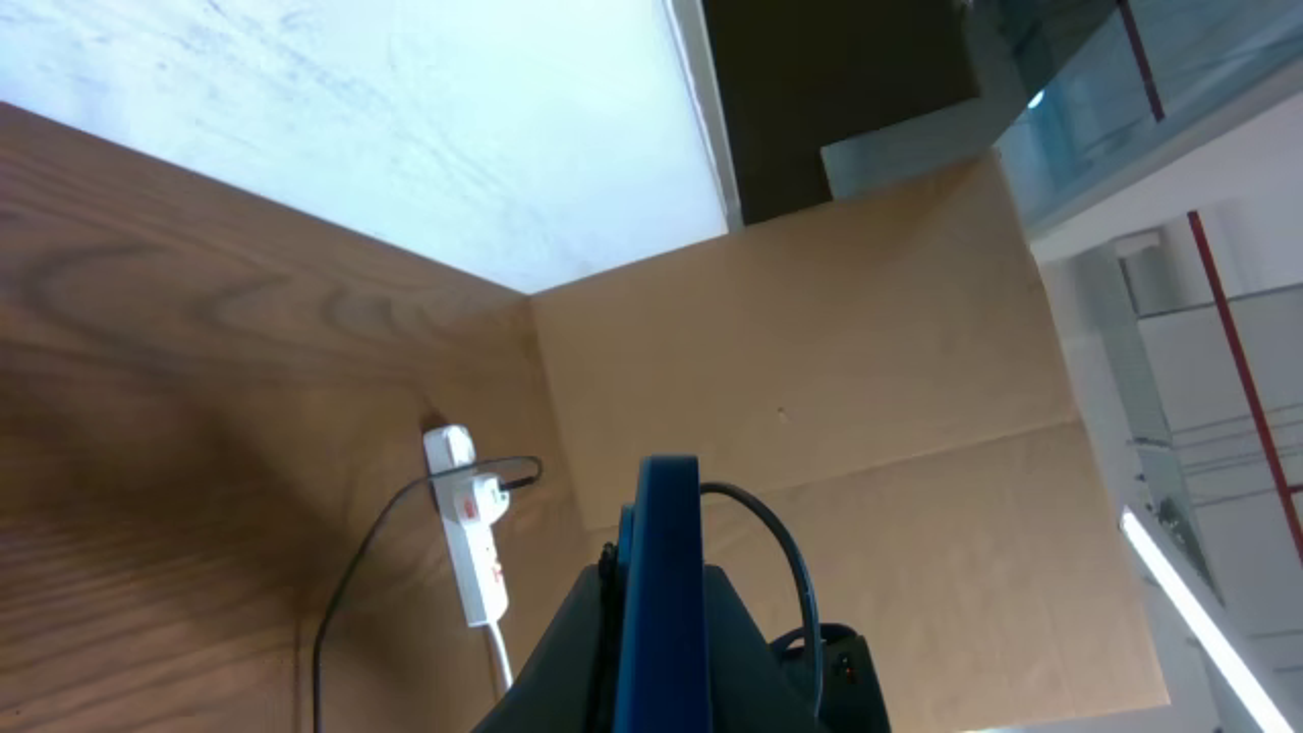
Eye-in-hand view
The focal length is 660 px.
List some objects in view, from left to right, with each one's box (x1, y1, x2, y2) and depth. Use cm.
1. white power strip: [423, 426, 511, 688]; 65.7 cm
2. brown cardboard sheet: [533, 159, 1075, 529]; 99.4 cm
3. brown cardboard sheet: [704, 424, 1167, 733]; 94.8 cm

